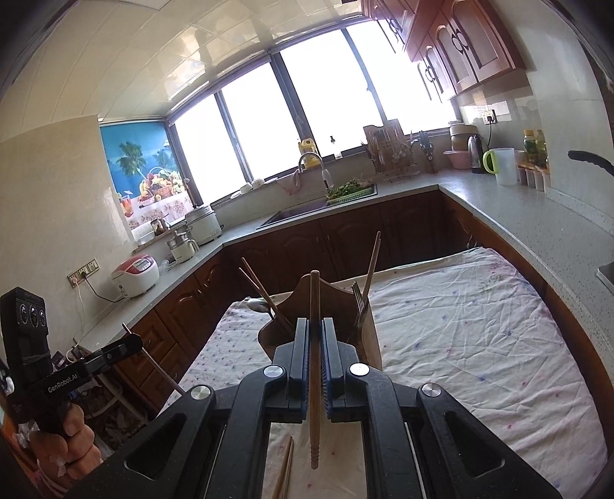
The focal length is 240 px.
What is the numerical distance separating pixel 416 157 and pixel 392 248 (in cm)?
67.9

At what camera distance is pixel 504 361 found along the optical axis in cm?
24.1

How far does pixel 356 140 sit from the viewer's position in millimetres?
1710

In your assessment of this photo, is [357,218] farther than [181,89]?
No

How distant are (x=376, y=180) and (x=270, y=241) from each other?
850 mm

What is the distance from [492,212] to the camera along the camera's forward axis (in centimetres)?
55.7

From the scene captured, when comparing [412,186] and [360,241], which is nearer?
[412,186]

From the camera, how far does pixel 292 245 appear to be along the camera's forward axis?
145.3cm

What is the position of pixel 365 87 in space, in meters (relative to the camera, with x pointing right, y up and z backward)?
(0.437, 1.430, -1.494)

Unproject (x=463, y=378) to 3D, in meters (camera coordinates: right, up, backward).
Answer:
(0.218, -0.165, -0.259)

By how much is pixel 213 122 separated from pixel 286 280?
5.675 feet

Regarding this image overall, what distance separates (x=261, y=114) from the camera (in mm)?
1792

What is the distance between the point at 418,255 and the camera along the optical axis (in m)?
1.281

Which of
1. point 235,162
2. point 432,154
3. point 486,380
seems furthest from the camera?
point 235,162

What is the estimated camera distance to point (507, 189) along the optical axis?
0.676m

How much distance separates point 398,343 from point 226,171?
225.3cm

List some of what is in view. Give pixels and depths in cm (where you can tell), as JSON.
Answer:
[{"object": "wooden chopstick", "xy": [315, 369]}, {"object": "wooden utensil holder", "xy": [338, 303], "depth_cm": 31.1}]

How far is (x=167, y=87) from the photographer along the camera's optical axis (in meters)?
1.370
